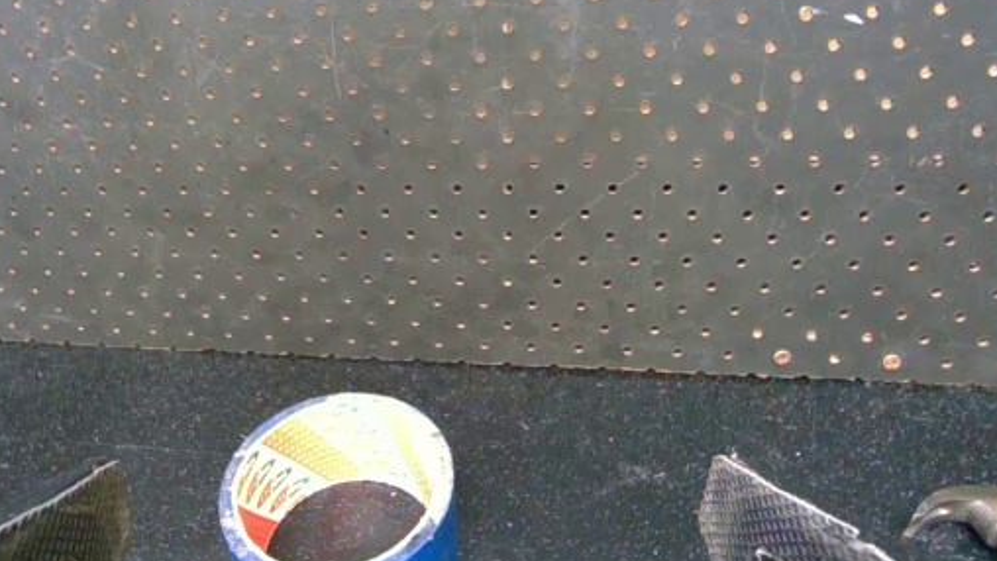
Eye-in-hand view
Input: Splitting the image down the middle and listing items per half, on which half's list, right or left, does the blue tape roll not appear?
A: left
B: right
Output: B
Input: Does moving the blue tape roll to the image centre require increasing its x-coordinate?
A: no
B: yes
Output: B
